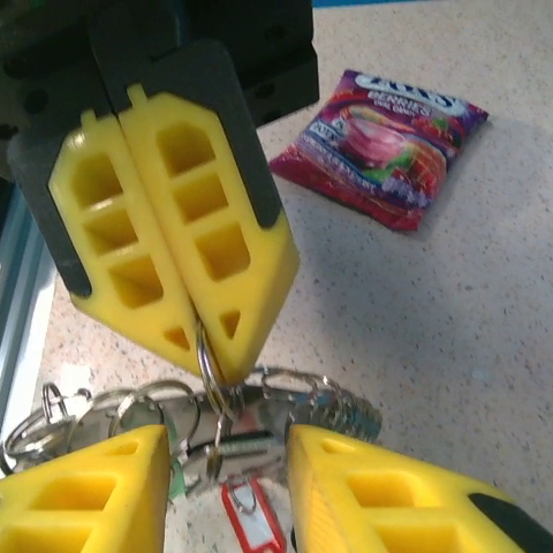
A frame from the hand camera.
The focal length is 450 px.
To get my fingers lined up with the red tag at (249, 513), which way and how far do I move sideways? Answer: right by 1.3 cm
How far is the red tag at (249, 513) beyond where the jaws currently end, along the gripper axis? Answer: around 9.5 cm
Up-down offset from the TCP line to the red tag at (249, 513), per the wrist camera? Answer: down by 14.8 cm
